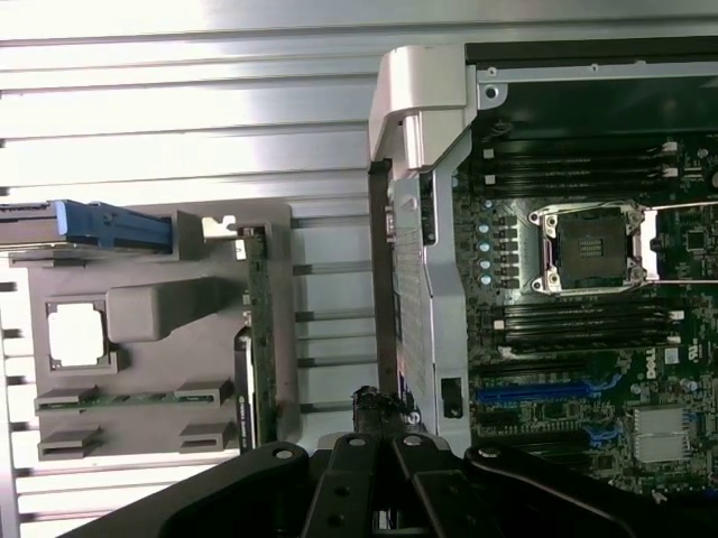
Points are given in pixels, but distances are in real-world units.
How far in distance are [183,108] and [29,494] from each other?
1.172 feet

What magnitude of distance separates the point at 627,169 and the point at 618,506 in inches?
13.80

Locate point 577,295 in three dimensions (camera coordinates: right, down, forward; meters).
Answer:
(0.180, 0.017, 0.362)

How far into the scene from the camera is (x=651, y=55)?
0.689 ft

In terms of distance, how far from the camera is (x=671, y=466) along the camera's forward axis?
1.215 feet

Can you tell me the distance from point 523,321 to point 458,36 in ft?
0.804

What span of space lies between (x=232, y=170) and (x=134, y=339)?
0.186m

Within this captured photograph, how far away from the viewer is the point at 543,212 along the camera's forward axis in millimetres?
359

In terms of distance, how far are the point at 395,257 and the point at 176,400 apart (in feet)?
0.678

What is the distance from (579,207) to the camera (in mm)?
359

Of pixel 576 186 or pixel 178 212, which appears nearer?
pixel 178 212

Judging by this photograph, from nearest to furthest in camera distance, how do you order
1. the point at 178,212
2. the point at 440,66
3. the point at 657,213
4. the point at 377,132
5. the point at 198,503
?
1. the point at 198,503
2. the point at 440,66
3. the point at 377,132
4. the point at 178,212
5. the point at 657,213

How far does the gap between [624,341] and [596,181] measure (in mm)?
134

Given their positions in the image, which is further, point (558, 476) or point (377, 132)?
point (377, 132)

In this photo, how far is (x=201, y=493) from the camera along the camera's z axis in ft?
0.277

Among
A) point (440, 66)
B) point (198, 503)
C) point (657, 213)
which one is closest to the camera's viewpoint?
point (198, 503)

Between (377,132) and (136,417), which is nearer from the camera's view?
(377,132)

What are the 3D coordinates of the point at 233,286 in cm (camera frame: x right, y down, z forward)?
(-10.3, 1.0, 36.8)

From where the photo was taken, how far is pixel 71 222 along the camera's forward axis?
209 mm

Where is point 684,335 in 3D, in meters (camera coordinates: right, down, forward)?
(0.275, 0.052, 0.368)

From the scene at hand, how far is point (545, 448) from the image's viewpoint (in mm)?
367

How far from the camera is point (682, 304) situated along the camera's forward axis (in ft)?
1.200

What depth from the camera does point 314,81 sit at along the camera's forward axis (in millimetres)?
370
